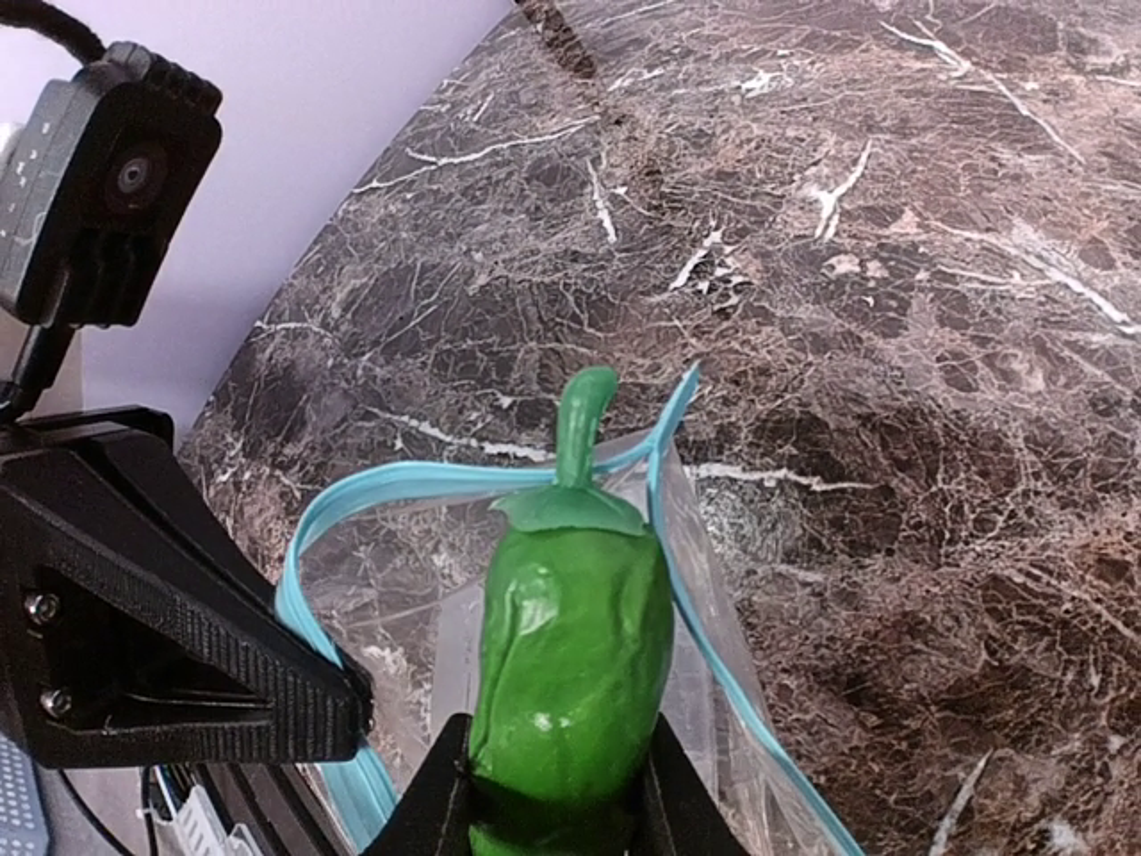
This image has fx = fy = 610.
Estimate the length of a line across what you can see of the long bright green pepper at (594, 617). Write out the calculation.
Real size ≈ 2.4 cm
Opposite edges: (485, 606), (673, 625)
Apparent size = √((673 - 485)² + (625 - 606)²) = 189 px
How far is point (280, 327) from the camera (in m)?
0.491
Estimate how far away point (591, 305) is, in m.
0.296
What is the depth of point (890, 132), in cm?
24.4
